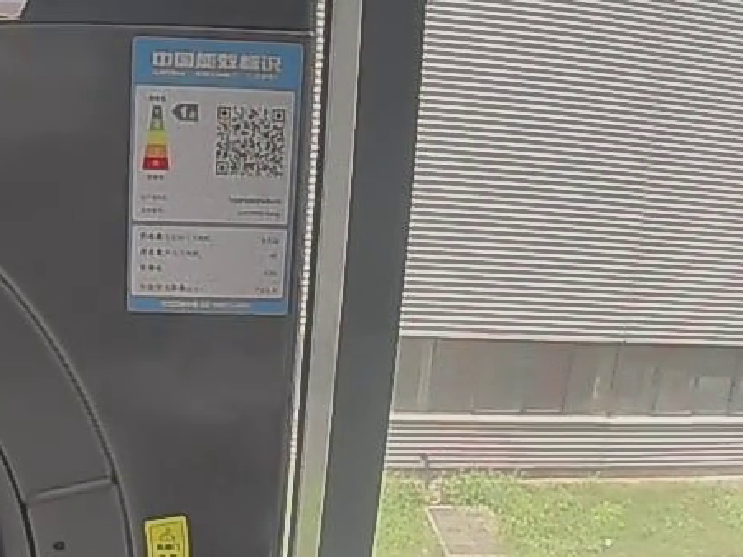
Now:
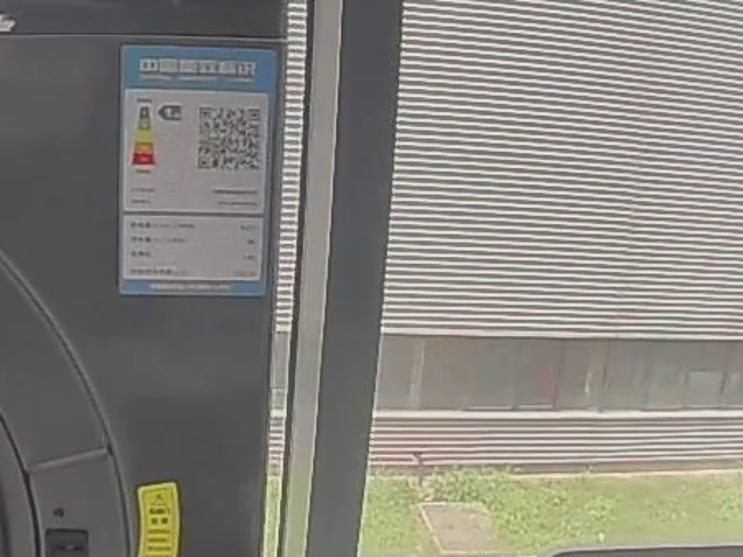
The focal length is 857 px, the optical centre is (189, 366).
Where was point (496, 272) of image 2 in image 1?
[512, 279]
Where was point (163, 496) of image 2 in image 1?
[172, 531]
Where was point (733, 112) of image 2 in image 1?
out of view
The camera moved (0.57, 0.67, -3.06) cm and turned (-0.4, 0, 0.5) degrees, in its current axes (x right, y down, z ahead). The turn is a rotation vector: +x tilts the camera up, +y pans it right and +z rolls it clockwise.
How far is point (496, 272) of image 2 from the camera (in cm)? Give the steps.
Same point in image 1: (512, 279)
Lens distortion: too large to triangulate
Depth by eye: about 105.0 cm
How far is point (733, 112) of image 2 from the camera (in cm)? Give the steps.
Same point in image 1: out of view, so can't triangulate
Depth by eye: about 98.9 cm
